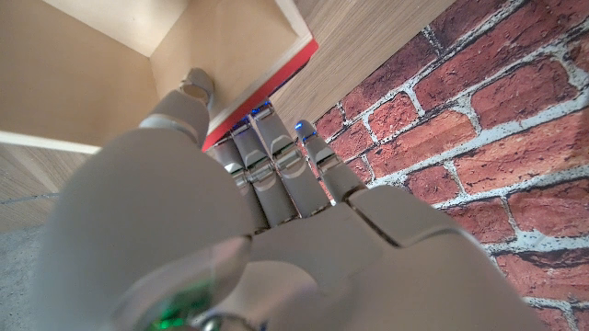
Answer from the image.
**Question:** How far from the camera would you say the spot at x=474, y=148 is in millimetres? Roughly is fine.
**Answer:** 307 millimetres

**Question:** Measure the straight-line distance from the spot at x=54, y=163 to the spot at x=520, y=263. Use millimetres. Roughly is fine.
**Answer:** 728 millimetres

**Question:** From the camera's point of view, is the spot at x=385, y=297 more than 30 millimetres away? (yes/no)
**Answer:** Yes

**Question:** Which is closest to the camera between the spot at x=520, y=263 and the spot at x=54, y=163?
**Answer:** The spot at x=520, y=263

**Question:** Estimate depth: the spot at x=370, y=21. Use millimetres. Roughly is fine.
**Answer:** 279 millimetres

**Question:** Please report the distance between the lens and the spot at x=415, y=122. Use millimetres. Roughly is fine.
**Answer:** 367 millimetres

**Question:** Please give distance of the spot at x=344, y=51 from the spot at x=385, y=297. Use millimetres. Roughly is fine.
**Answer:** 339 millimetres

